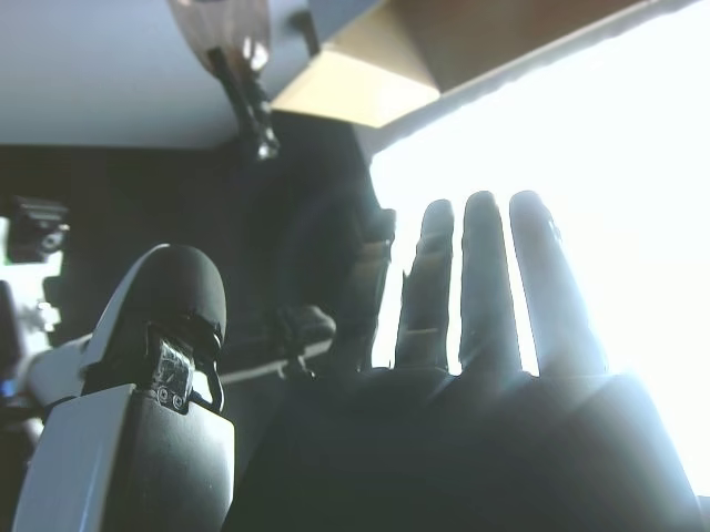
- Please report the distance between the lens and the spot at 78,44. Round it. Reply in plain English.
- The z-distance from the camera to the spot at 78,44 is 31 cm.
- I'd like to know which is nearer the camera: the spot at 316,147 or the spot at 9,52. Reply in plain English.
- Depth-wise, of the spot at 316,147 and the spot at 9,52, the nearer is the spot at 9,52.
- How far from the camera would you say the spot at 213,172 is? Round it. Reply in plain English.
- The camera depth at the spot at 213,172 is 76 cm.
